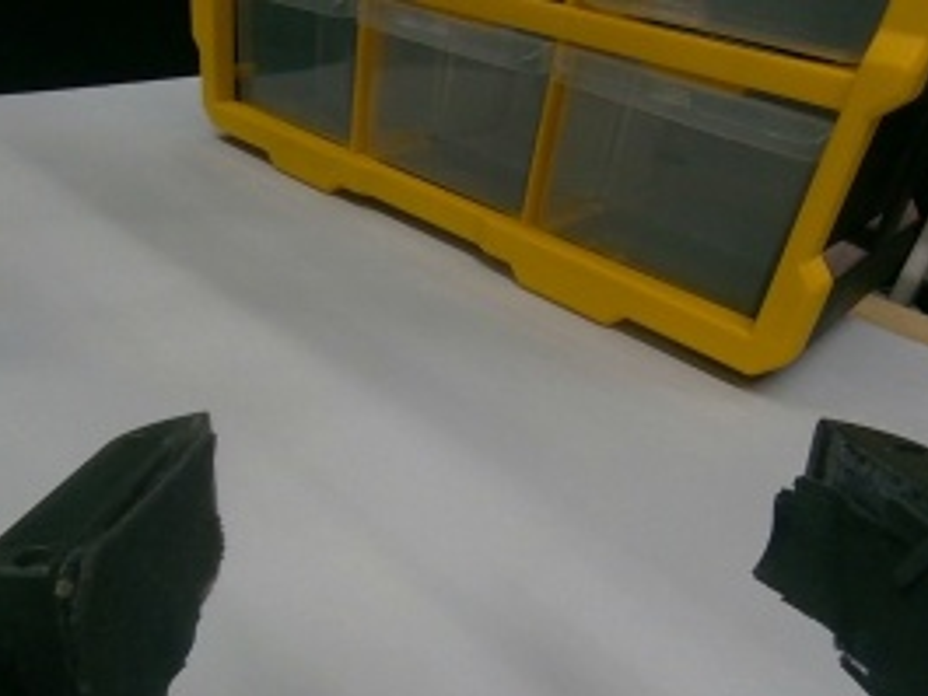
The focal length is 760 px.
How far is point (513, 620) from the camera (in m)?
0.202
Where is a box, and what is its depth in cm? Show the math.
Position in the image: (684, 159)
Opposite edges: (627, 264), (699, 85)
Span in the image = √((699 − 627)² + (264 − 85)²) = 193 px
True span ≈ 7.8 cm
Depth = focal length × true span ÷ span in the image = 760 × 7.8 ÷ 193 = 30.7 cm
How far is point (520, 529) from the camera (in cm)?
23.1
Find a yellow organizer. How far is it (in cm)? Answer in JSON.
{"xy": [628, 148], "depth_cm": 31.7}
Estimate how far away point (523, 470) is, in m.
0.254
